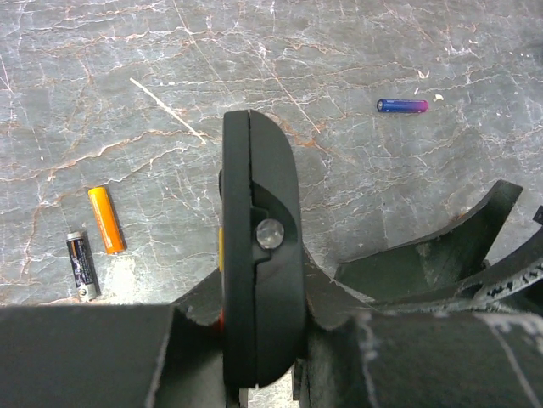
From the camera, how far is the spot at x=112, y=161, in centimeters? 22.2 cm
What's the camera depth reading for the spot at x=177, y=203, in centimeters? 22.8 cm
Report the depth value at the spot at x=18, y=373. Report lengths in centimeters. 3.1 cm
